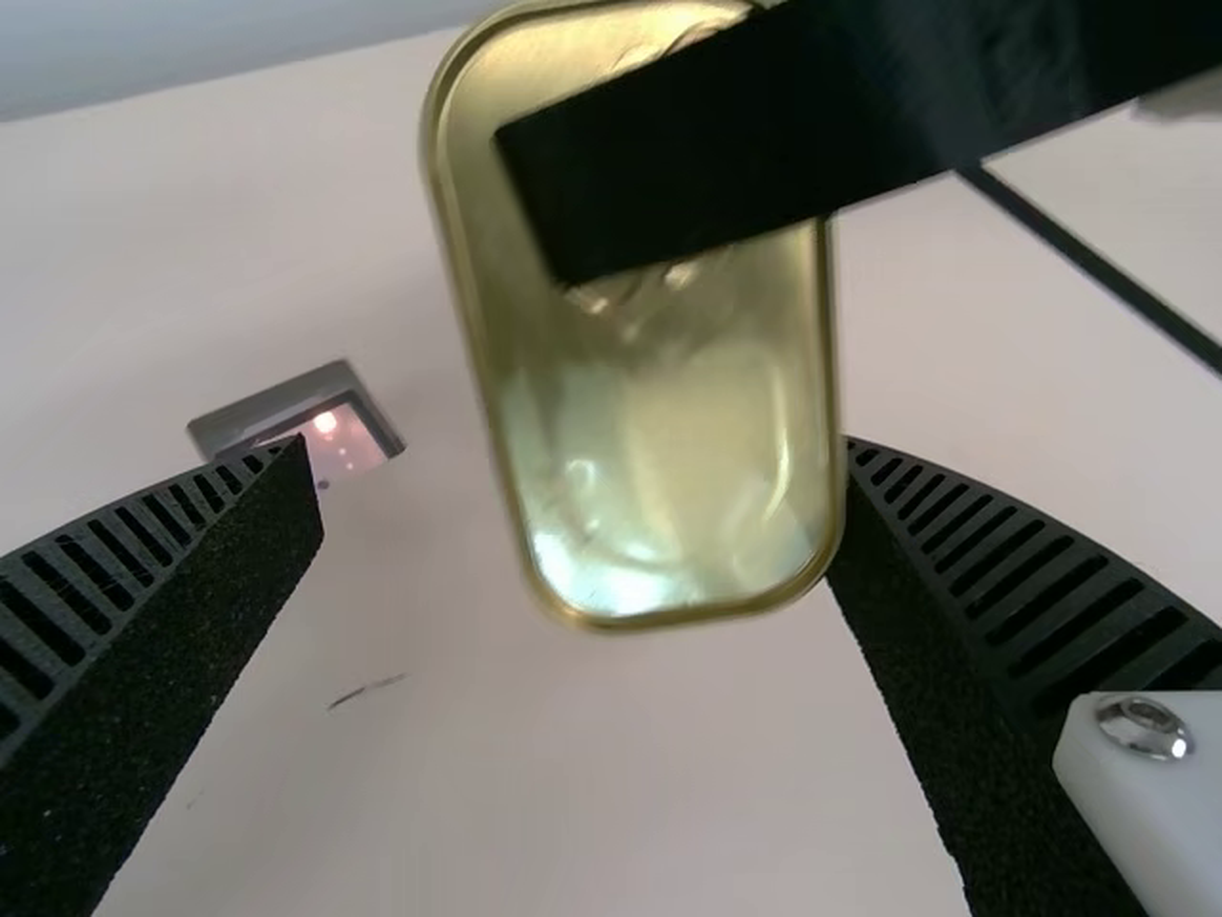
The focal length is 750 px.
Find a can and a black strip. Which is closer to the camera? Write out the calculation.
Can: at (663, 419), depth: about 10.7 cm
Black strip: at (982, 180), depth: about 43.4 cm
Compare the depths: 10.7 < 43.4
Answer: can
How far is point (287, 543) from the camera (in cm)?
12.2
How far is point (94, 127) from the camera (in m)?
0.34
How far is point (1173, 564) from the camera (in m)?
0.30
